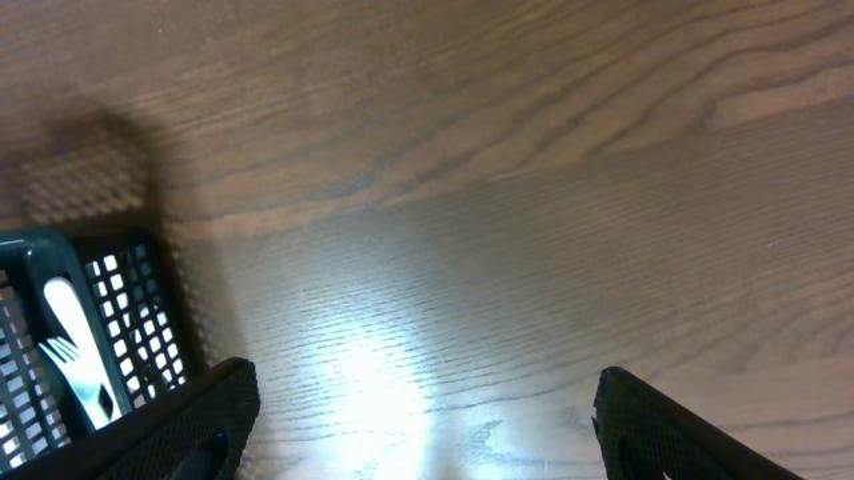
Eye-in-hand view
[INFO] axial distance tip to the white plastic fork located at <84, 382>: 0.177 m
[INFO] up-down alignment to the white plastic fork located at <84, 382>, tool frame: down: 0.163 m
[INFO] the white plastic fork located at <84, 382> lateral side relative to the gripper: left
